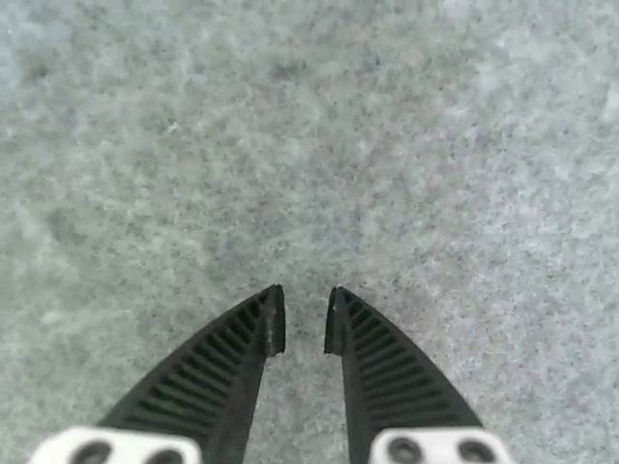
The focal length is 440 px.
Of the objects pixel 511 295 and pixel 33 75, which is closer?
pixel 33 75

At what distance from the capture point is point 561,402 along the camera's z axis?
0.461 ft

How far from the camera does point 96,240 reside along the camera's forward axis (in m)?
0.121

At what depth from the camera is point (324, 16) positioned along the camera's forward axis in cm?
12.5

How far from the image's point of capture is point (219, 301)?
0.127m

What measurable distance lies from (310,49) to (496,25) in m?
0.056

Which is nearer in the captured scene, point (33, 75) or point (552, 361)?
point (33, 75)

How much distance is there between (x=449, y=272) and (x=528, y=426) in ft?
0.187

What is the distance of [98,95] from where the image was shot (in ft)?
0.389

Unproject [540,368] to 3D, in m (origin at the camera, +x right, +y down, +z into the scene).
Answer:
(0.074, 0.045, 0.139)

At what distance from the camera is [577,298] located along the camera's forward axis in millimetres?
139

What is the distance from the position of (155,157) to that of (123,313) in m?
0.045

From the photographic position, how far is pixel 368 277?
132 mm

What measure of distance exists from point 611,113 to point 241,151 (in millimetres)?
115

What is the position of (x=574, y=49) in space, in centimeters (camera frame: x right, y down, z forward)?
(8.2, -5.4, 13.4)

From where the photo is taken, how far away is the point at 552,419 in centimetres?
14.1

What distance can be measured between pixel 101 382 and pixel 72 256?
0.036 m

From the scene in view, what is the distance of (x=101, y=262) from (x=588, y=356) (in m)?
0.151

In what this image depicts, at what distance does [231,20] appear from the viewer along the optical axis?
12.2cm

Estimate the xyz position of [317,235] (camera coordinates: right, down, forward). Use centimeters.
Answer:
(0.4, 0.3, 12.9)
